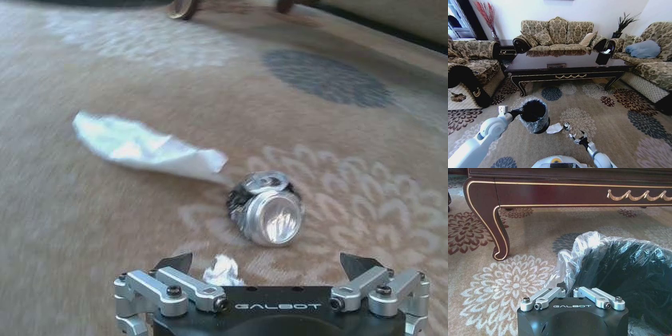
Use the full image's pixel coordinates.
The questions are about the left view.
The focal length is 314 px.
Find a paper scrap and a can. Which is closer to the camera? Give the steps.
Paper scrap: at (148, 147), depth ≈ 39.7 cm
Can: at (267, 213), depth ≈ 31.4 cm
Depths: 31.4 < 39.7
Closer to the camera: can
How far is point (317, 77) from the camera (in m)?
0.82
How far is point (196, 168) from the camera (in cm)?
34.3
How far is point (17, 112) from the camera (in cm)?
41.3
